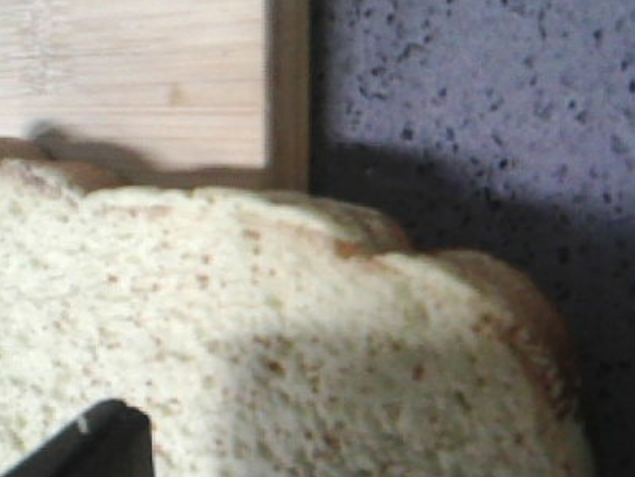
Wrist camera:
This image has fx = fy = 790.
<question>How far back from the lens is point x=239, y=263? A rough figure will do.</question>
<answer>14 cm</answer>
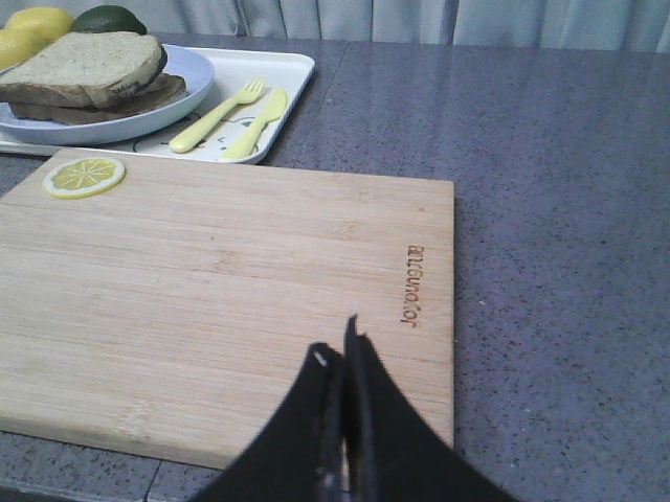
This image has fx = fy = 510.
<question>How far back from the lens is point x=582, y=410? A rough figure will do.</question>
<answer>26 cm</answer>
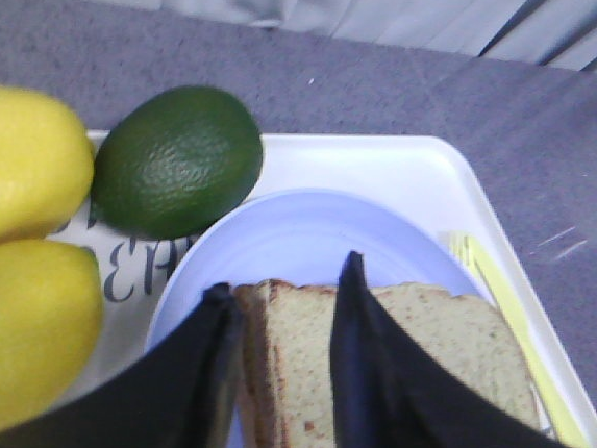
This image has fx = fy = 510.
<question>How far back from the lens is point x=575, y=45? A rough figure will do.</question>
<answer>61 cm</answer>
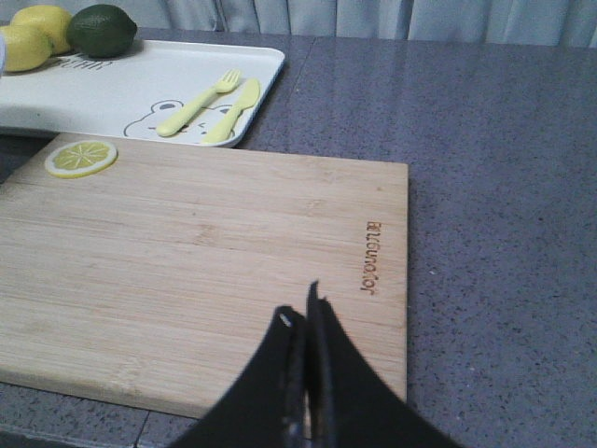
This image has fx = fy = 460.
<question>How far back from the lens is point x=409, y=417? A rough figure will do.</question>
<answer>7 cm</answer>
